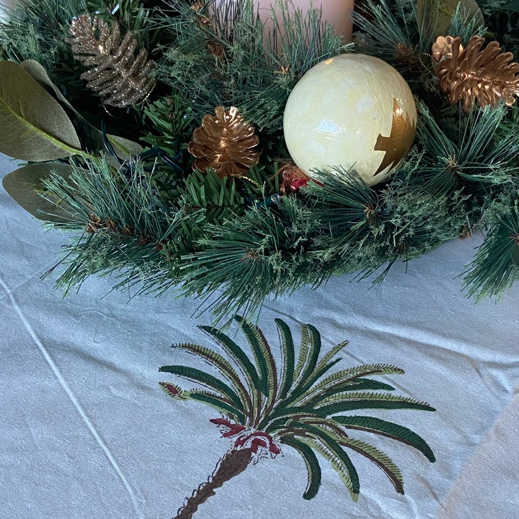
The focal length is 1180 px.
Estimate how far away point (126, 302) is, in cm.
57.9
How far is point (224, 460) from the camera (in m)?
0.502
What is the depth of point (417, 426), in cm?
51.3
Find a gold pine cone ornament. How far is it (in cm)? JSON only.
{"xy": [478, 72], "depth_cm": 54.5}
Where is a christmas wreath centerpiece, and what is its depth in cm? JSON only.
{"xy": [253, 96], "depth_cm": 56.3}
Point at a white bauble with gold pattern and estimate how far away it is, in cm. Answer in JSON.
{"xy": [350, 117], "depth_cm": 52.2}
